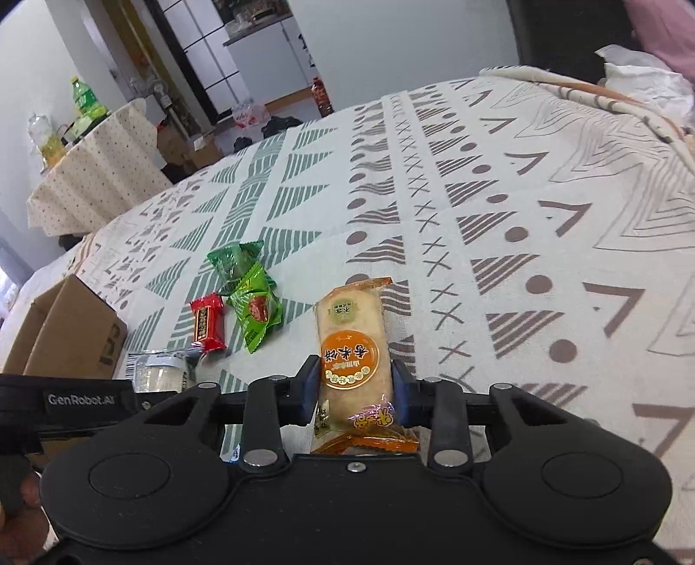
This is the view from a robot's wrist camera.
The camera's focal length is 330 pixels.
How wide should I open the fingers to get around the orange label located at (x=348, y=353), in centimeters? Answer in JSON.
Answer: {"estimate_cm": 2.3}
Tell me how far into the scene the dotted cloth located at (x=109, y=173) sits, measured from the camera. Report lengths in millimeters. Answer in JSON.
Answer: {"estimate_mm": 708}
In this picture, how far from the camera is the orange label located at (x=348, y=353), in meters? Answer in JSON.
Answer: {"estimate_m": 0.128}
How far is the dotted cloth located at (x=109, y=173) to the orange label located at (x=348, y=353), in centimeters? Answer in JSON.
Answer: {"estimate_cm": 99.3}
